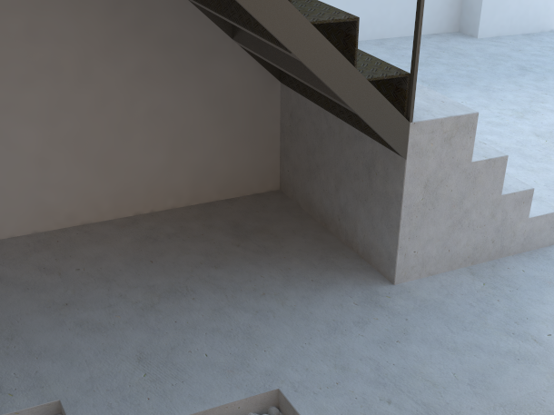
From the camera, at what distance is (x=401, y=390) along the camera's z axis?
110 inches

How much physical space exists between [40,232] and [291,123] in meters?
1.33

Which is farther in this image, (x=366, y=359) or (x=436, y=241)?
(x=436, y=241)

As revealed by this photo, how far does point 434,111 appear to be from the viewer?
3.31 metres

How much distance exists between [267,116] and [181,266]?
1012 mm

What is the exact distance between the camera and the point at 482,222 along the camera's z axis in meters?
3.57

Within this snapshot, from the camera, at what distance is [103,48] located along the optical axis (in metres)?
3.73

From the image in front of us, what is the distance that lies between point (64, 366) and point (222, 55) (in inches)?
69.0

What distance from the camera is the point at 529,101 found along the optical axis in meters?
5.95

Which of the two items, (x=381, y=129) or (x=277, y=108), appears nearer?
(x=381, y=129)

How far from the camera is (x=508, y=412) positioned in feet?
8.78

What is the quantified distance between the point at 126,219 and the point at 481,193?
1.73 m

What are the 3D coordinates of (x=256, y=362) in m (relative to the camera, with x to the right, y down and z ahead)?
(-0.08, 0.57, 2.95)

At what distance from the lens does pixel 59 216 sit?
3928 millimetres

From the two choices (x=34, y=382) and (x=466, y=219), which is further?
(x=466, y=219)

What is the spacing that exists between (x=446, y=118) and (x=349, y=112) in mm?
488

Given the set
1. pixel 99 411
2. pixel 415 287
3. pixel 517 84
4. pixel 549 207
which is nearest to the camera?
pixel 99 411

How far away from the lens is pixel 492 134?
5.28 meters

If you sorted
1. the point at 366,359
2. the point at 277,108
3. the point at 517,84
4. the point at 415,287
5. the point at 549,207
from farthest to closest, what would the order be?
the point at 517,84 > the point at 277,108 > the point at 549,207 > the point at 415,287 > the point at 366,359

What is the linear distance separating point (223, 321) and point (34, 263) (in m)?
0.98

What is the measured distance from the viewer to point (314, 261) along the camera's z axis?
367 centimetres

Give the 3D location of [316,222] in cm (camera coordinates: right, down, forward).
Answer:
(20, 8, 404)

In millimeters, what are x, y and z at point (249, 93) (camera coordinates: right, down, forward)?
(-134, -560, 4124)
